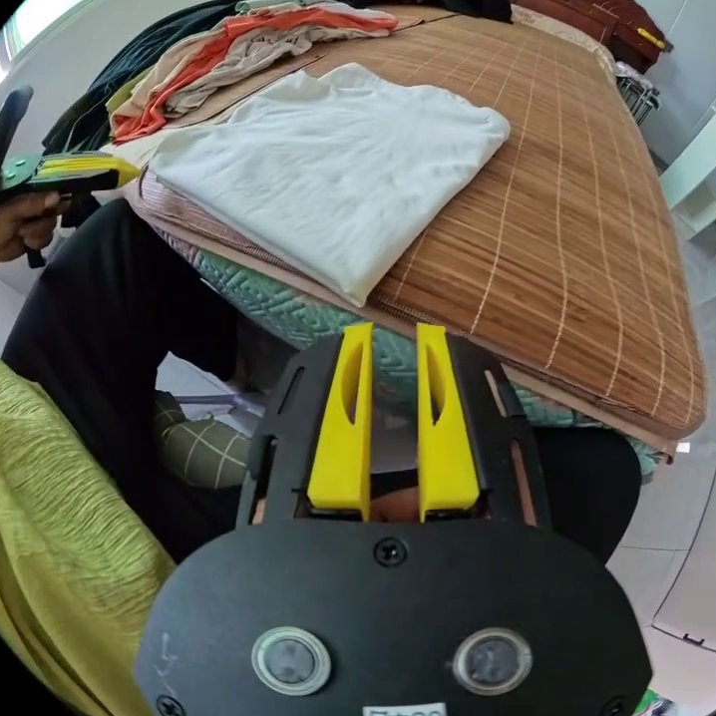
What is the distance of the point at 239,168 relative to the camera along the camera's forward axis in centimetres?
24.0

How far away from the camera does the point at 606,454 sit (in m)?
0.20

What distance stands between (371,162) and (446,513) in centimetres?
33.3

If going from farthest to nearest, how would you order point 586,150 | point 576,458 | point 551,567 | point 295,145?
point 586,150
point 295,145
point 576,458
point 551,567

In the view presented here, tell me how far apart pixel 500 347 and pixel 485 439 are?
17.1 centimetres

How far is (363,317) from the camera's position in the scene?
9.63 inches

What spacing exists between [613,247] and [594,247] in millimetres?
47

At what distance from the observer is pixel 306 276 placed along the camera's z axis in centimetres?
25.1

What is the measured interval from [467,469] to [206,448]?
308 millimetres

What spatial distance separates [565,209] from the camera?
0.28 meters

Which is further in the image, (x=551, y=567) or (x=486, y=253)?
(x=486, y=253)

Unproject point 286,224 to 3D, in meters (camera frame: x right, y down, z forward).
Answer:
(-0.064, -0.112, 0.218)

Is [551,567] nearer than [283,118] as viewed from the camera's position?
Yes

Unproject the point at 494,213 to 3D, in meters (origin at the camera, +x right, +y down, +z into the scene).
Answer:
(0.153, -0.166, 0.266)

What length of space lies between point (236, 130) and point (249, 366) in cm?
72.3

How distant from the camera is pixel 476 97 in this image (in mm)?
368

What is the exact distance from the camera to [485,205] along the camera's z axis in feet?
0.90

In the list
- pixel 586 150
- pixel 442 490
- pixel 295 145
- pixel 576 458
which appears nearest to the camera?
pixel 442 490

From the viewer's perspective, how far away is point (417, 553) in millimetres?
46

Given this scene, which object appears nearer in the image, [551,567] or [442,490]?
[551,567]

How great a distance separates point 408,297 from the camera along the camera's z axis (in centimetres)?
22.7

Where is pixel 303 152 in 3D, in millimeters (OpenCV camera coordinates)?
(-69, -230, 262)

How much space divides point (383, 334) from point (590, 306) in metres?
0.21
